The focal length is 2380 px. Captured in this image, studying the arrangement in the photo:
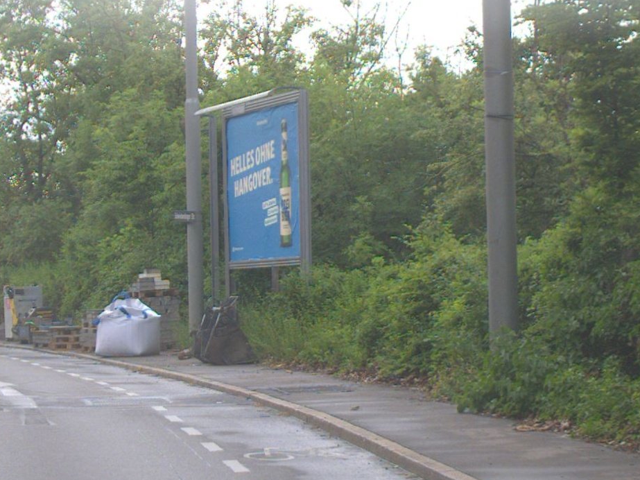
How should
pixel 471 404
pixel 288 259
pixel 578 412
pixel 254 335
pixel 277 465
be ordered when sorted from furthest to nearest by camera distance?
pixel 288 259
pixel 254 335
pixel 471 404
pixel 578 412
pixel 277 465

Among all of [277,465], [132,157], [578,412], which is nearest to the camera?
[277,465]

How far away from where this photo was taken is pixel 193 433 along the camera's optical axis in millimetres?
21348

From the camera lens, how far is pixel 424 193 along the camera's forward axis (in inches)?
1594

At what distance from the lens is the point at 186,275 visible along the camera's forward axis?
160 ft

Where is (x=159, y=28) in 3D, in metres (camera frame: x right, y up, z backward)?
(-4.89, 6.44, -72.59)

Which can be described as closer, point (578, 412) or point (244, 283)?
point (578, 412)

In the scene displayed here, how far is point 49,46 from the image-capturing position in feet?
258

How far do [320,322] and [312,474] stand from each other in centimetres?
1839

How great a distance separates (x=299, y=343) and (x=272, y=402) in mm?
9771

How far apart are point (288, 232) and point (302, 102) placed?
2.31 meters

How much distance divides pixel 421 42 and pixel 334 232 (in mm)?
7862

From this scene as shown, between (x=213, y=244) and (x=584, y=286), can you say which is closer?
(x=584, y=286)

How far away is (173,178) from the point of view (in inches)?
2039

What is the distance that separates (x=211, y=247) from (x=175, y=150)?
1724cm

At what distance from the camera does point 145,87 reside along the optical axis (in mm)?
72585

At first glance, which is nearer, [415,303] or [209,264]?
[415,303]

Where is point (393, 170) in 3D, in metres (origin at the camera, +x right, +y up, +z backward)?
(1.26, 1.18, -40.92)

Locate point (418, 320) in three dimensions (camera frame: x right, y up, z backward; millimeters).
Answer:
(1194, -970, -28993)

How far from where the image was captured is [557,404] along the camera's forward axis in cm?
2063

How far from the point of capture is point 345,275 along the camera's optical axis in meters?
37.0

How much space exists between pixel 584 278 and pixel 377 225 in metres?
17.5

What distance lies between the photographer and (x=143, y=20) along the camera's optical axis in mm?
73191
